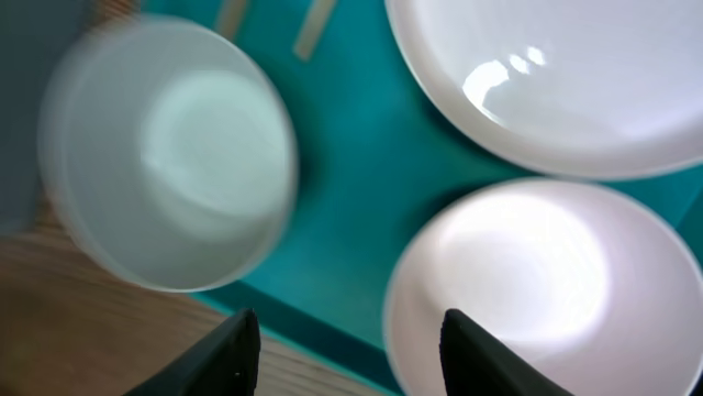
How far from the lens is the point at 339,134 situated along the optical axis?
190mm

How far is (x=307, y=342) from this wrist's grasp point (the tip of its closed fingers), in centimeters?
11.4

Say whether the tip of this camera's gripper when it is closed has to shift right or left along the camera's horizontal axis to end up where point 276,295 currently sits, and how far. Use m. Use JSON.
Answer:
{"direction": "left", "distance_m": 0.042}

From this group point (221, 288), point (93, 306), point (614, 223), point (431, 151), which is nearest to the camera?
point (614, 223)

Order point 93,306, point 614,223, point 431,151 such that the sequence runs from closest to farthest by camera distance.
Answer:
point 614,223
point 431,151
point 93,306

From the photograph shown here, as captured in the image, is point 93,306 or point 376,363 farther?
point 93,306

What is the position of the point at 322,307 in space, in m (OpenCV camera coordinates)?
(-0.015, 0.064, 0.207)

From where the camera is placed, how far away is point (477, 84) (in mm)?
169

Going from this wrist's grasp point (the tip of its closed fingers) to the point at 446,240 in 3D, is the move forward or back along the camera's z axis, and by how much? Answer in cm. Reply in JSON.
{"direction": "forward", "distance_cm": 8.2}

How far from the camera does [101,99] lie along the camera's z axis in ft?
0.565

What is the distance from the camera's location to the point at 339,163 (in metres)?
0.192

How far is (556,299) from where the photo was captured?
0.551 feet

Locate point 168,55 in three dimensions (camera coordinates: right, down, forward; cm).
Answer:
(-8.8, -6.9, 17.3)

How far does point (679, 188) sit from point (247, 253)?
206mm

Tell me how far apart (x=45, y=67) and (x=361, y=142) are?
0.594ft

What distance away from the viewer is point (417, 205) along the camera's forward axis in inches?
7.41

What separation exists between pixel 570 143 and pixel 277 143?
14.1cm

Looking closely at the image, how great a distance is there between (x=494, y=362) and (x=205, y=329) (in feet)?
0.681

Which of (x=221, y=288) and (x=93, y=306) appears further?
(x=93, y=306)

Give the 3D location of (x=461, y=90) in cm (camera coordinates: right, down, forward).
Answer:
(5.4, -5.0, 16.9)

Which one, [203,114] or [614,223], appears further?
[203,114]

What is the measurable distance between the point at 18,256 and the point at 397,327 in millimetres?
262

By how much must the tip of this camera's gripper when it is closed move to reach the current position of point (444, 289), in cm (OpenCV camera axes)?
(4.9, 1.2, 8.6)

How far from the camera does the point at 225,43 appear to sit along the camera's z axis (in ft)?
0.510

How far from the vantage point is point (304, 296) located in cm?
20.8

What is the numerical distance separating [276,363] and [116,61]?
18.7 cm

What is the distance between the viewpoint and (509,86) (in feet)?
0.548
